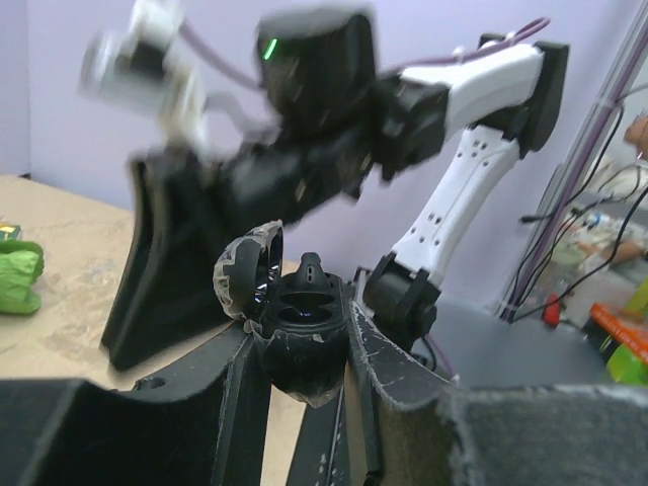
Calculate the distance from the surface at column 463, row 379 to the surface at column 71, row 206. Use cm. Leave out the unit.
74
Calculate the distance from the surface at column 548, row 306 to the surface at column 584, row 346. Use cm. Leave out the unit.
10
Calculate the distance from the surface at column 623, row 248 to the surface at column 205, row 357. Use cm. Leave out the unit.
95
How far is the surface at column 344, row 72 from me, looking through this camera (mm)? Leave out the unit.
226
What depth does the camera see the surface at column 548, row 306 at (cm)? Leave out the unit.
81
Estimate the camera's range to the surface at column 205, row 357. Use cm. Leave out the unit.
9
